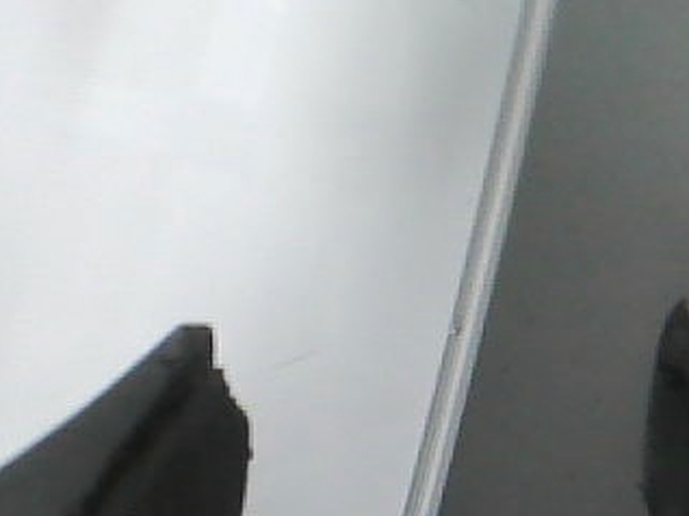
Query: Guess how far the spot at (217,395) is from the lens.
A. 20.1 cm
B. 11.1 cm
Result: B
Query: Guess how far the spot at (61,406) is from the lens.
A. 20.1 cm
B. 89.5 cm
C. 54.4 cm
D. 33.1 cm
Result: D
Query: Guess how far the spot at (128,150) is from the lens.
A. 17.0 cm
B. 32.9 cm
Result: B
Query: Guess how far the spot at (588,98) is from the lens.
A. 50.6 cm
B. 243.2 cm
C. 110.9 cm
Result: C
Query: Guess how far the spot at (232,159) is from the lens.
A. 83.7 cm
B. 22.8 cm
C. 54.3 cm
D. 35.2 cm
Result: D
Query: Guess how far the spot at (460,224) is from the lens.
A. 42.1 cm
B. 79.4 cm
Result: A
